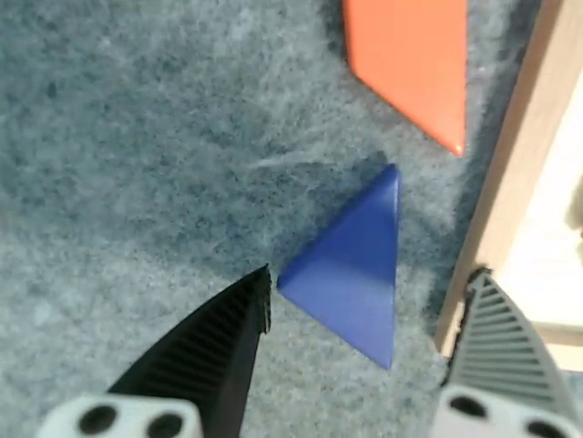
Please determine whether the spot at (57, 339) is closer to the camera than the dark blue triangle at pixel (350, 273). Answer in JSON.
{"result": false}
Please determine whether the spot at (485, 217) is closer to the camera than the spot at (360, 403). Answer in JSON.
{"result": true}
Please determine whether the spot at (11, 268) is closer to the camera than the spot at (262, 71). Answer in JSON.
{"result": false}
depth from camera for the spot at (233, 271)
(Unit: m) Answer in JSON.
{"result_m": 0.125}
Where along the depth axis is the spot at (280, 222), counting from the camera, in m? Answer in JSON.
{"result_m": 0.118}
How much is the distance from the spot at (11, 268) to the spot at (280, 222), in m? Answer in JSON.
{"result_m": 0.083}
